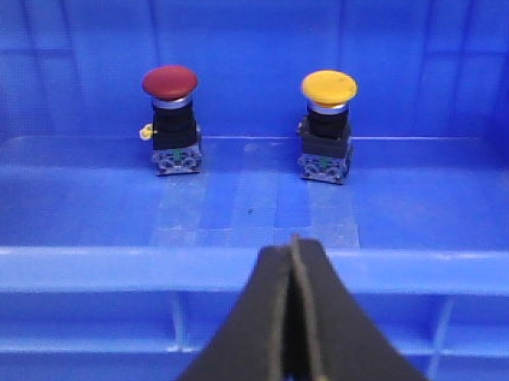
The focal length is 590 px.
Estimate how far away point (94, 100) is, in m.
0.455
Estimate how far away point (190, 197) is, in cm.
41.1
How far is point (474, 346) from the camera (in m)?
0.158
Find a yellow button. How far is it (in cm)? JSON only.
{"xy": [327, 88], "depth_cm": 39.4}
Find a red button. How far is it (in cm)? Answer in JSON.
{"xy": [170, 82], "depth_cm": 40.1}
